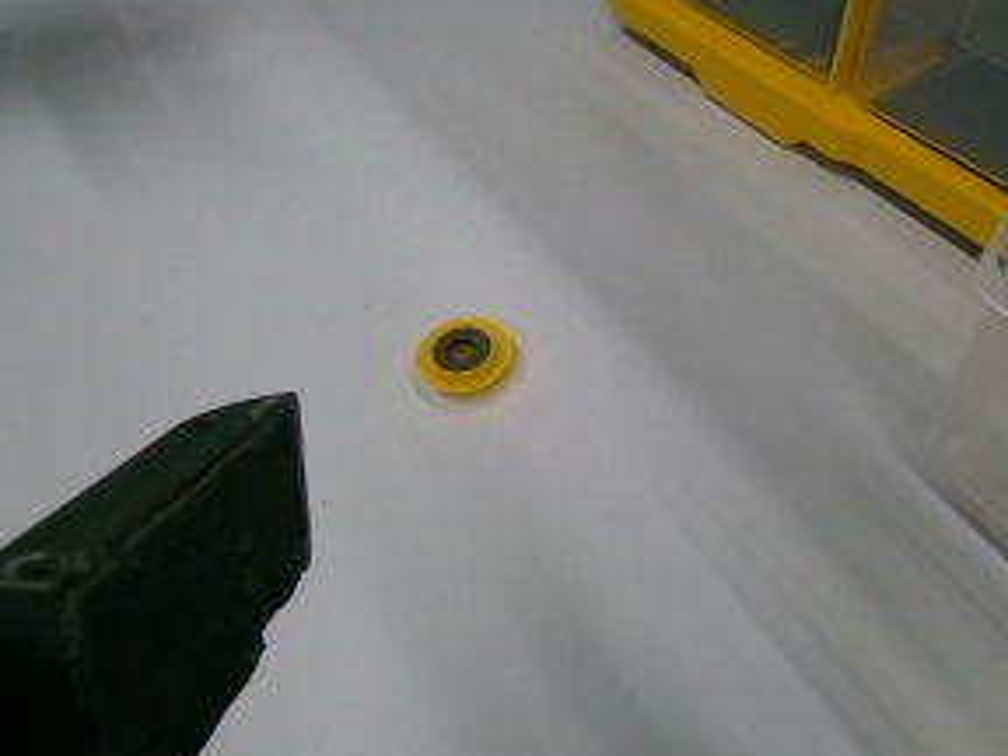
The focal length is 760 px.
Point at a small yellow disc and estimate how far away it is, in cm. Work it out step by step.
Pixel: (463, 351)
Endpoints: (418, 357), (512, 357)
Apparent size = 512 − 418 = 94 px
Real size ≈ 2.9 cm
Depth = focal length × real size ÷ apparent size = 760 × 2.9 ÷ 94 = 23.4 cm
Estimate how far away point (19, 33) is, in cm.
38.3
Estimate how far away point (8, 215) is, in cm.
29.2
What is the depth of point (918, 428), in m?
0.218
